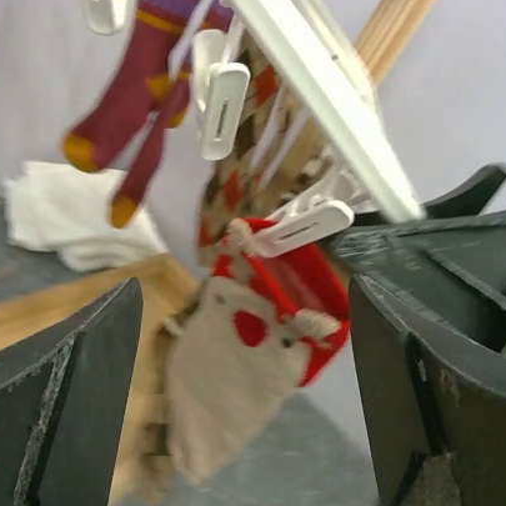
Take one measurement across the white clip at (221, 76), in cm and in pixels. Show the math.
Real span: about 5.0 cm
Edges: (221, 31), (221, 158)
Apparent span = 158 - 31 = 127 px
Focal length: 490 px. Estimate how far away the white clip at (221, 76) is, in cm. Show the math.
Depth = focal length * real span / apparent span = 490 * 5.0 / 127 = 19.3 cm
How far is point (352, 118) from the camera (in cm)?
19.1
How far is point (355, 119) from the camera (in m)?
0.193
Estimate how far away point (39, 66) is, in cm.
69.7
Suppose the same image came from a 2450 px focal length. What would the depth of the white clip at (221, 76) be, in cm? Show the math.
Depth = focal length * real span / apparent span = 2450 * 5.0 / 127 = 96.5 cm
